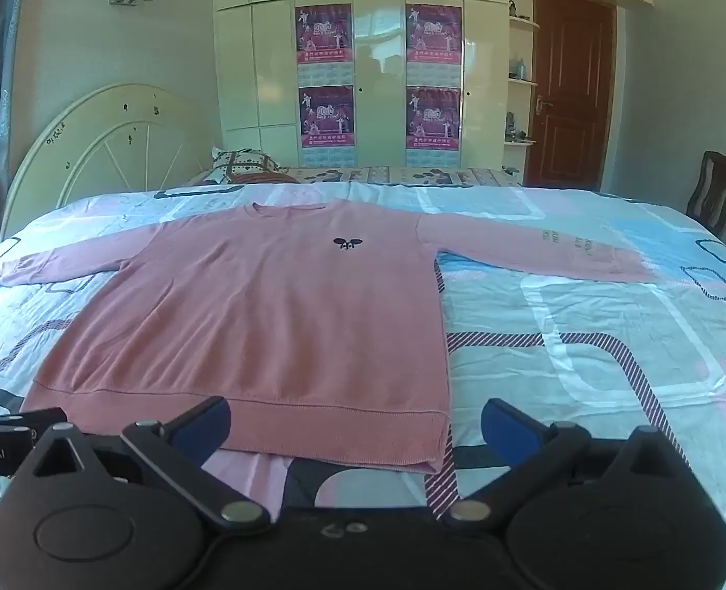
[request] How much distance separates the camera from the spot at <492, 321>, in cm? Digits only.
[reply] 42.4
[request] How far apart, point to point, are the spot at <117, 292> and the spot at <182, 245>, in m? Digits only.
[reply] 0.155
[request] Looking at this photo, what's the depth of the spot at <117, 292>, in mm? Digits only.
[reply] 488
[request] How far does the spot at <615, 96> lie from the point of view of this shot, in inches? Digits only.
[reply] 103.5
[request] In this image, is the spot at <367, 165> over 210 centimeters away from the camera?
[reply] yes
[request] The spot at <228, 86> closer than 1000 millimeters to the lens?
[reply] no
